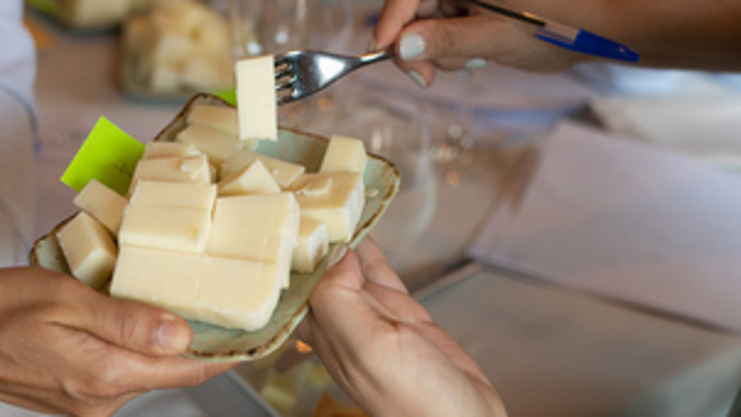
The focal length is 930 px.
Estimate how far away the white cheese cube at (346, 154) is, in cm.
73.0
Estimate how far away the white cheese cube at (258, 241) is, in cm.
63.3
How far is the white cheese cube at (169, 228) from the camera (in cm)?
62.4
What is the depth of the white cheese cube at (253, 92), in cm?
74.0
